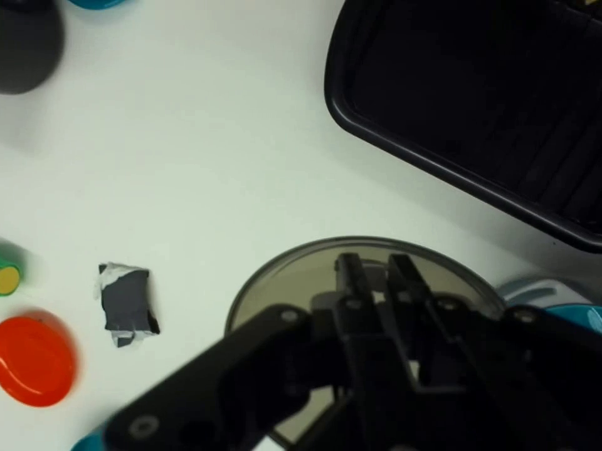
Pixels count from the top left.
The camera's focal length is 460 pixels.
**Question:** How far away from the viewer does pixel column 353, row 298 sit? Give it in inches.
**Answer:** approximately 5.2 inches

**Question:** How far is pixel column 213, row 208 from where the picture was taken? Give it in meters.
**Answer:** approximately 0.398 meters

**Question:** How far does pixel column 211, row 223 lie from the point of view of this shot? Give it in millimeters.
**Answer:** approximately 400 millimeters

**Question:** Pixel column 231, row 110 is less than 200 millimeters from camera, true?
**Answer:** no

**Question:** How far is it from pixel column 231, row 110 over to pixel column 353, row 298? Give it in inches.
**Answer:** approximately 11.2 inches

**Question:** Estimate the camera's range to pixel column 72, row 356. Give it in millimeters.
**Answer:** approximately 458 millimeters

